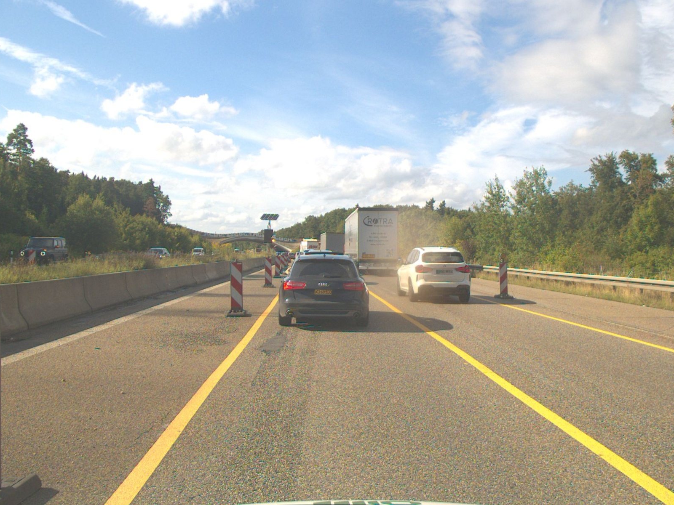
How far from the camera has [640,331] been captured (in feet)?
43.9

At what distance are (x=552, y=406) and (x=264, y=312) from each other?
1057 cm

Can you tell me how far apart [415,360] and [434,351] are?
41.8 inches

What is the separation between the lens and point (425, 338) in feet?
39.7

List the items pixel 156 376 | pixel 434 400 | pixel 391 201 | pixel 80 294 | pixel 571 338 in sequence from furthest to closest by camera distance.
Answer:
pixel 391 201
pixel 80 294
pixel 571 338
pixel 156 376
pixel 434 400

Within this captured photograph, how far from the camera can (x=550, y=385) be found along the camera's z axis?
7.87 meters

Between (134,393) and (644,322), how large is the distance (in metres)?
11.9

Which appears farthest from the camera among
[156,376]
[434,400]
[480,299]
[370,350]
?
[480,299]

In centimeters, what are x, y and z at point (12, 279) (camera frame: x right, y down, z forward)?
(-620, 48, 1296)

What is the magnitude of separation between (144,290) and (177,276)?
5.19 meters

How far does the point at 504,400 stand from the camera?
7.18 metres

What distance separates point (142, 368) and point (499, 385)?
14.7 ft

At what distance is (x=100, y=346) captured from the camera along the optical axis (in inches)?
420

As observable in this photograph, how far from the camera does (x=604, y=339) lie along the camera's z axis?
40.0 ft

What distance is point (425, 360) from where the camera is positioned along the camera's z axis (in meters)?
9.69

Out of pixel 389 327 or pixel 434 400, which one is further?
pixel 389 327

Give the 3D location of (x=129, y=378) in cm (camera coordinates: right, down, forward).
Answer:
(-248, 144, 814)

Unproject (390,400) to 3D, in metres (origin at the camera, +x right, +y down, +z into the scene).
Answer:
(0.55, 1.47, 7.06)

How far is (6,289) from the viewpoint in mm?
12188

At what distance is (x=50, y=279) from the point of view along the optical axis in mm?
14667

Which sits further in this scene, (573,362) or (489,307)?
(489,307)

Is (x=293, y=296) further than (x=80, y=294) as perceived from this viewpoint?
No

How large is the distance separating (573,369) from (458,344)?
253cm
